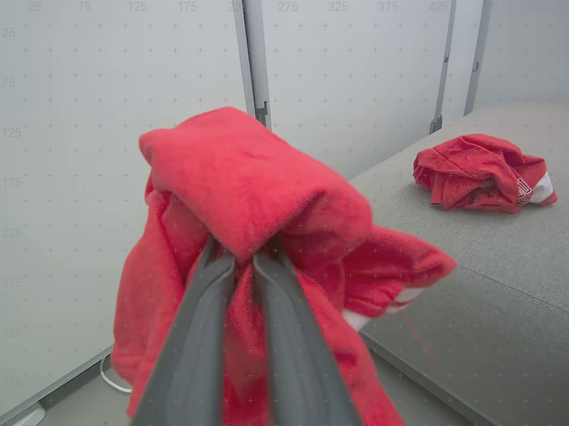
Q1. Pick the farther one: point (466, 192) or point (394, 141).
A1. point (394, 141)

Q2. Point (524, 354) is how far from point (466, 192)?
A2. 0.219 m

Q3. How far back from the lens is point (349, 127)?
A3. 1.037 m

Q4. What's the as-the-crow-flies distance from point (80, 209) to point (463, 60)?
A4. 1.587 m

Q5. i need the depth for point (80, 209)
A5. 0.507 m

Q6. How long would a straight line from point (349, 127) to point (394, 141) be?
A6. 0.364 m

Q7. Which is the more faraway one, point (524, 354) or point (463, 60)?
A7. point (463, 60)

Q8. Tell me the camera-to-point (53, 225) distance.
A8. 0.482 m

